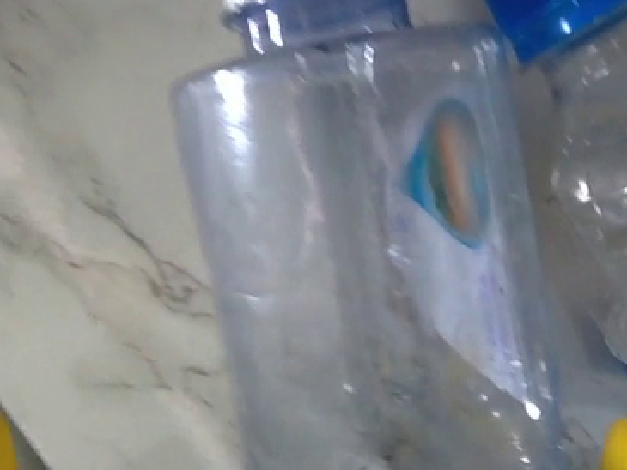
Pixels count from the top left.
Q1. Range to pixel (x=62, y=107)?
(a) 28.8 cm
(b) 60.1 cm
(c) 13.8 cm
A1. c

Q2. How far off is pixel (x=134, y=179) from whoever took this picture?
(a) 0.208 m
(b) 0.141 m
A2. b

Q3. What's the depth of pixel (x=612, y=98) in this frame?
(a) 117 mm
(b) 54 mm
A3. a

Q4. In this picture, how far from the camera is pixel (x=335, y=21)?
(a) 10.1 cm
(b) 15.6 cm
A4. a

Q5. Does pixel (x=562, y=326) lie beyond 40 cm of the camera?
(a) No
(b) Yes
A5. a

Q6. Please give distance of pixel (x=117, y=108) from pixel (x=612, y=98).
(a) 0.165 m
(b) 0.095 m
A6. b

